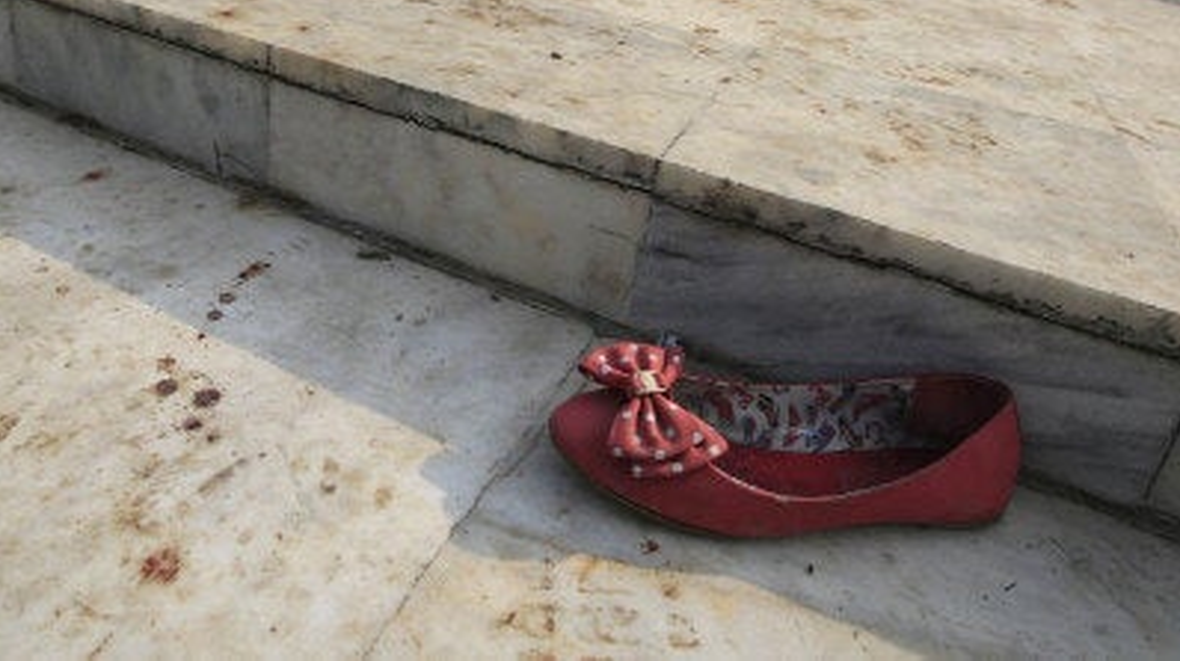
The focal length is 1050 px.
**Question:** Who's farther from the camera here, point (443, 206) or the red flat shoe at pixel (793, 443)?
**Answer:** point (443, 206)

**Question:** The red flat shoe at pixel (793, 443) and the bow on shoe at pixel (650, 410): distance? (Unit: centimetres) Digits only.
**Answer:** 10.2

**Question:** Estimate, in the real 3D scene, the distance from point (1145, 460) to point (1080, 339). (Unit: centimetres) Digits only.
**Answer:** 6.7

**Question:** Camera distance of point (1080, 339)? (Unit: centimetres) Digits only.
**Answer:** 50.4

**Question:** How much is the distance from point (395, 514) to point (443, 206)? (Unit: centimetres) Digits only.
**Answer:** 21.2

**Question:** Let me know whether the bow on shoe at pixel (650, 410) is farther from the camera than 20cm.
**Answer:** Yes

